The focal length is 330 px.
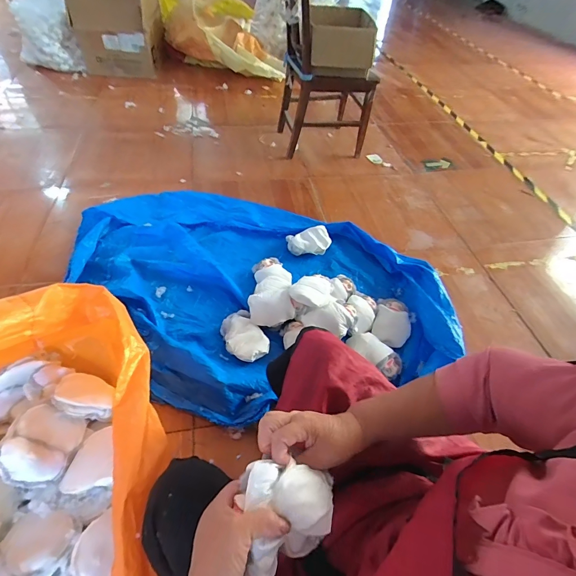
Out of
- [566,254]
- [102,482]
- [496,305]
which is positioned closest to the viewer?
[102,482]

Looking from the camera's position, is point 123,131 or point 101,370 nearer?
point 101,370

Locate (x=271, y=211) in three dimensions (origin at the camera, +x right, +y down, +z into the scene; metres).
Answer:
(-0.074, -0.341, 1.475)

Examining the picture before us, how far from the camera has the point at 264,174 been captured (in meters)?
1.73

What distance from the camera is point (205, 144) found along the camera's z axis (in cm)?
173.8

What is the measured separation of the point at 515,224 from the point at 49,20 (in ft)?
9.42

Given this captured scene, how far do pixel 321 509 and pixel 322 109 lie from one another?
2.49 meters

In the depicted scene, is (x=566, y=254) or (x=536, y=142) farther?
(x=536, y=142)

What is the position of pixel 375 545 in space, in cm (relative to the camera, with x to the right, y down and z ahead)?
(9.0, 26.7, 34.4)

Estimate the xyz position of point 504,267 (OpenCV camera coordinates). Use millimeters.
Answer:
(899, -83, 1384)

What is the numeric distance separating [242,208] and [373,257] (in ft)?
2.00

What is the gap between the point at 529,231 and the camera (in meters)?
1.59

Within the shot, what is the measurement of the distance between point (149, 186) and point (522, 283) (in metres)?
1.72

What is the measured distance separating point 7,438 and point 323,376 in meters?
0.68

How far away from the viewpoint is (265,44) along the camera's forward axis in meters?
2.35

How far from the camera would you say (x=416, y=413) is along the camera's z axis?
17.09 inches

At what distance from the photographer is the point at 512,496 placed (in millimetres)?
230

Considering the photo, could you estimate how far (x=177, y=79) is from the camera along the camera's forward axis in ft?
7.55

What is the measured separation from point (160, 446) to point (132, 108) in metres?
2.02

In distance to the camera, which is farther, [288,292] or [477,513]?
[288,292]

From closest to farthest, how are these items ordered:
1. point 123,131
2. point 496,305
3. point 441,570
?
point 441,570, point 496,305, point 123,131

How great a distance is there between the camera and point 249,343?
40.06 inches

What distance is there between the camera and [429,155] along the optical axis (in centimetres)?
194.5
